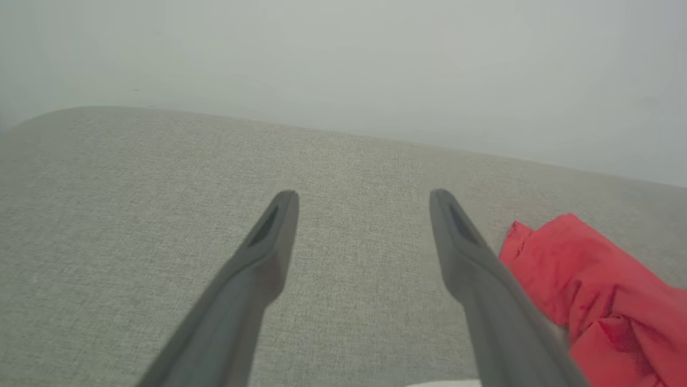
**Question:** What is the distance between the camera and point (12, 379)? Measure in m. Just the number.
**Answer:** 0.181

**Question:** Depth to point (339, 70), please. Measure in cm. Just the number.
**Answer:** 55.5

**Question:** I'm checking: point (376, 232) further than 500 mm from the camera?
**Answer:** no

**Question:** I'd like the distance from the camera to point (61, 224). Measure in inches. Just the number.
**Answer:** 10.4

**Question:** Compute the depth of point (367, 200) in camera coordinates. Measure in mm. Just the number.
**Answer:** 313

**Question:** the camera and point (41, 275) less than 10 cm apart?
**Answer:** no

